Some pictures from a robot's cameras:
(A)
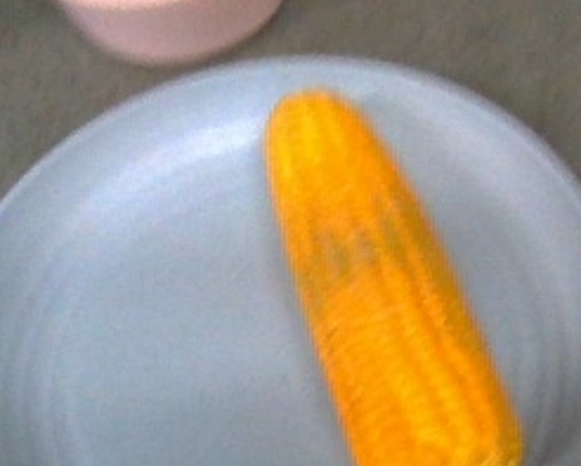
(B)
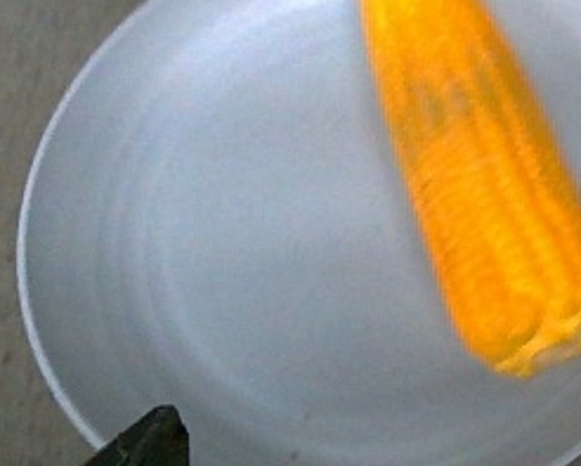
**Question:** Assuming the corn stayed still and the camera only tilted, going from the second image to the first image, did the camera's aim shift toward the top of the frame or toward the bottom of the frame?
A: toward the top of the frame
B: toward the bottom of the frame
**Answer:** A

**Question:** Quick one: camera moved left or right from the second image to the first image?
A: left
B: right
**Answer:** B

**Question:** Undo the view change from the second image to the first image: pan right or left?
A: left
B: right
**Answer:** A

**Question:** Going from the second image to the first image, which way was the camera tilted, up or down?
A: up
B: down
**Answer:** A

